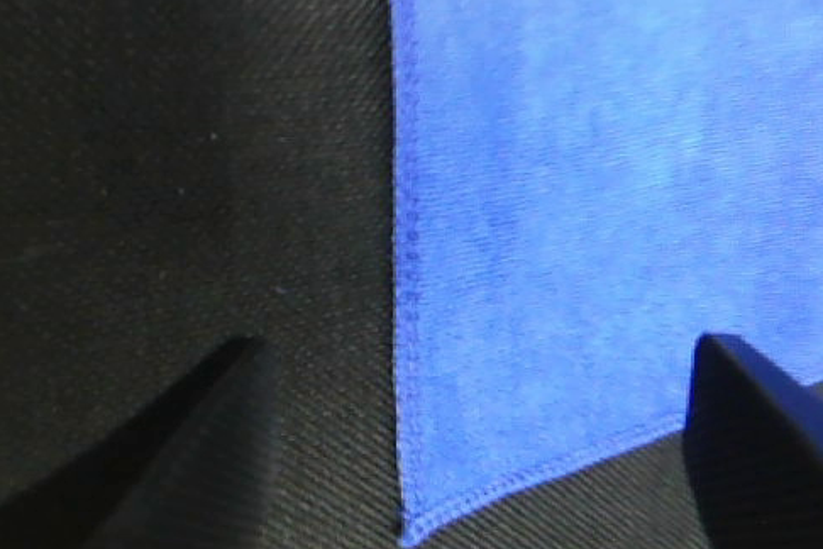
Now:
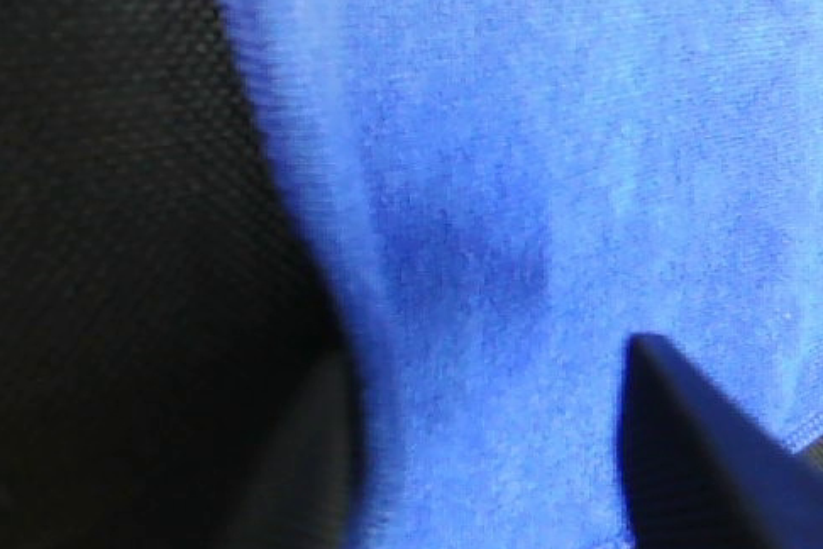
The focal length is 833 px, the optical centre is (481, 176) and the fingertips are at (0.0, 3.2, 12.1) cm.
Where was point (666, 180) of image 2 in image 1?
[725, 137]
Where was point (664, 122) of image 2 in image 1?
[723, 92]
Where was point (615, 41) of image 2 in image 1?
[682, 29]
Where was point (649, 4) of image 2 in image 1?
[709, 2]
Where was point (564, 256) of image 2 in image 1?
[642, 185]
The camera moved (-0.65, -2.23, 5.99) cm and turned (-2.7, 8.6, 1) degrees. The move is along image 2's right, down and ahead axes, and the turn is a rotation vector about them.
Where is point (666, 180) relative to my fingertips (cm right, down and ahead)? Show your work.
Same point in image 1: (725, 137)
Lens distortion: small
Without the rotation = (725, 137) rotated by (2.7, -8.6, -1) degrees = (594, 96)
Parallax in y = 96 - 180 = -84 px
Pixels from centre = 96 - 176 = -80 px
Depth = (focal length * move down - pixels from centre * move ahead) / parallax = (833 * (-2.23) - (-80) * 5.99) / (-84) = (-1857.59 - (-479.2)) / (-84) = -1378.39 / (-84) = 16.4 cm
Right of the camera = (x - centre x) * depth / focal length = (666 - 481) * 16.4 / 833 = 3.6 cm
Down from the camera = (y - centre y) * depth / focal length = (180 - 176) * 16.4 / 833 = 0.1 cm
Offset = (right, down, depth) - fingertips = (3.6, 0.1, 16.4) - (0.0, 3.2, 12.1) = (3.6, -3.1, 4.3) cm
If I closed now, would that point be between the fingertips? no
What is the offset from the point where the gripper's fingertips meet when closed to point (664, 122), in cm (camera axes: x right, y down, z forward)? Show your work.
Same point in image 1: (723, 92)
Lens distortion: small
Without the rotation = (723, 92) rotated by (2.7, -8.6, -1) degrees = (591, 52)
Parallax in x = 591 - 664 = -73 px
Pixels from centre = 591 - 481 = 110 px
Depth = (focal length * move right - pixels from centre * move ahead) / parallax = (833 * (-0.65) - 110 * 5.99) / (-73) = (-541.45 - 658.9) / (-73) = -1200.35 / (-73) = 16.4 cm
Right of the camera = (x - centre x) * depth / focal length = (664 - 481) * 16.4 / 833 = 3.6 cm
Down from the camera = (y - centre y) * depth / focal length = (122 - 176) * 16.4 / 833 = -1.1 cm
Offset = (right, down, depth) - fingertips = (3.6, -1.1, 16.4) - (0.0, 3.2, 12.1) = (3.6, -4.3, 4.3) cm
If I closed now, would that point be between the fingertips? no
